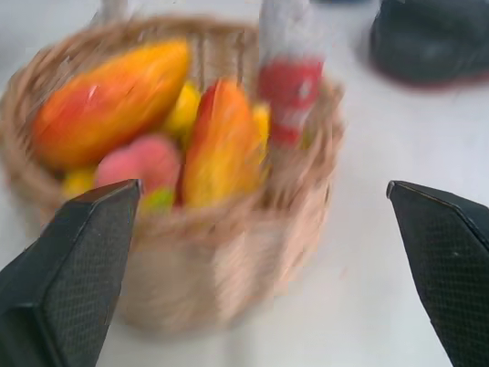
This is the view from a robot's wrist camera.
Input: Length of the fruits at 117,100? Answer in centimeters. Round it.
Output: Around 11 centimeters, longest side.
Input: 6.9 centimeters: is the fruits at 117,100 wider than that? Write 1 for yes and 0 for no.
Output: 0
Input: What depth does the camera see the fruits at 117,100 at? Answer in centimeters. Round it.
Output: That's 20 centimeters.
